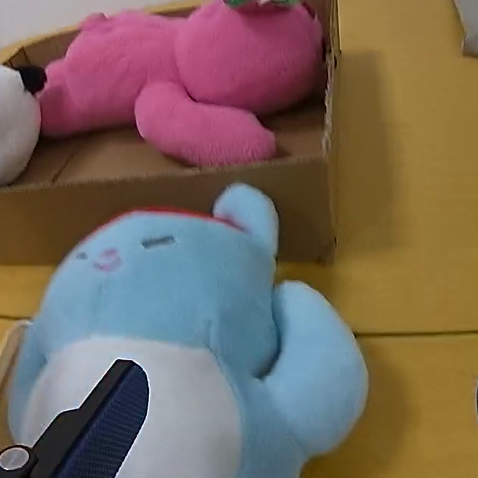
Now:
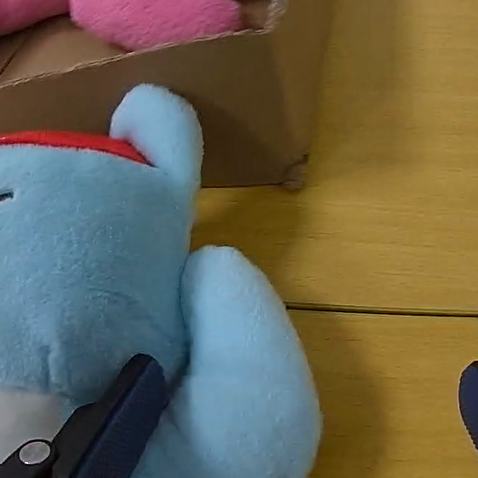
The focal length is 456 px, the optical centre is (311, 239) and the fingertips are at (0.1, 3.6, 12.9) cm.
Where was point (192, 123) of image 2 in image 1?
[273, 211]
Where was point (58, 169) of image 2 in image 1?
[200, 229]
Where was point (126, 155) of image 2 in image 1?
[238, 229]
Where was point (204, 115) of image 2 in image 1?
[279, 207]
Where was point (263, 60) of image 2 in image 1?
[321, 177]
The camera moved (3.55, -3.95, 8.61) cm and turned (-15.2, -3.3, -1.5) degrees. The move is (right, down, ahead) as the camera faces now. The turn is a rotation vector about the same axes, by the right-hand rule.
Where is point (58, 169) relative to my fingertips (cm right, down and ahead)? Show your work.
Match in image 1: (200, 229)
Lens distortion: too large to triangulate
Depth: about 11.0 cm
Right of the camera: about -7.0 cm
Down from the camera: about -1.9 cm
From the fingertips = (right, down, depth) - fingertips = (-7.0, -1.9, 11.0) - (0.1, 3.6, 12.9) = (-7.1, -5.5, -1.9) cm
Is that point where the fingertips would close? no
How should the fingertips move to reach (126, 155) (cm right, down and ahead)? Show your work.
Match in image 1: (238, 229)
Lens distortion: too large to triangulate
Depth: about 13.1 cm
Right of the camera: about -5.7 cm
Down from the camera: about -2.6 cm
From the fingertips = (right, down, depth) - fingertips = (-5.7, -2.6, 13.1) - (0.1, 3.6, 12.9) = (-5.8, -6.2, 0.2) cm
Is that point where the fingertips would close? no
